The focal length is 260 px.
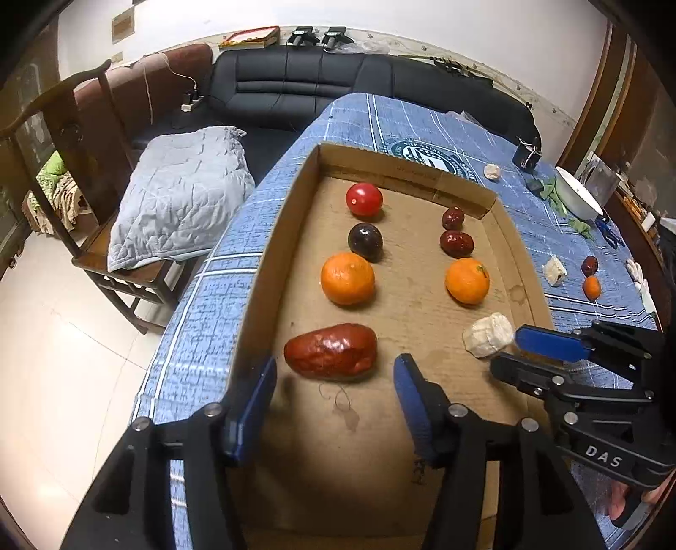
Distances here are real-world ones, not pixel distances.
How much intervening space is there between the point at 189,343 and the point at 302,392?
0.075m

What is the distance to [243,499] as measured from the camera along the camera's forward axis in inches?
3.67

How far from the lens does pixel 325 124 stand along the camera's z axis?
0.341 metres

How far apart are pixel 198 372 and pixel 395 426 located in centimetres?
11.4

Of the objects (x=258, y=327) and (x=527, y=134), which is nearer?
(x=258, y=327)

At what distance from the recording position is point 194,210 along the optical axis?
0.491 meters

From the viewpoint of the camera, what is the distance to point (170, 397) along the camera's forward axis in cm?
11.8

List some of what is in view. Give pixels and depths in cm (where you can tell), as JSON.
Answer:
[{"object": "white bowl", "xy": [576, 193]}, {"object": "wooden chair", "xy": [85, 169]}, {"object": "tomato", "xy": [364, 198], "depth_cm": 19.5}, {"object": "dark plum", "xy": [365, 242], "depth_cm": 17.4}, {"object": "white chunk", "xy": [486, 335], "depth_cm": 14.1}, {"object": "shallow cardboard tray", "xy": [270, 270], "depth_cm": 14.2}]

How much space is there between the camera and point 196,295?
158 mm

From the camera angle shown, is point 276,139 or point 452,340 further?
point 276,139

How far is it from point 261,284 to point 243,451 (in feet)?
0.282

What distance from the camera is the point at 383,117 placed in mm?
402

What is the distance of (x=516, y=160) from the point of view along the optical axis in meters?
0.404

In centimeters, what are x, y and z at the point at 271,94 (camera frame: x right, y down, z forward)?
(-30.3, -96.4, 98.2)

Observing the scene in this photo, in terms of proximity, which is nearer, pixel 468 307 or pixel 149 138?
pixel 468 307

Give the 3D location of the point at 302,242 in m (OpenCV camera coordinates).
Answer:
(-0.023, -0.036, 0.189)

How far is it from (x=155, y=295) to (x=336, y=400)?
0.626m

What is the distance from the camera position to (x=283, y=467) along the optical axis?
0.355ft
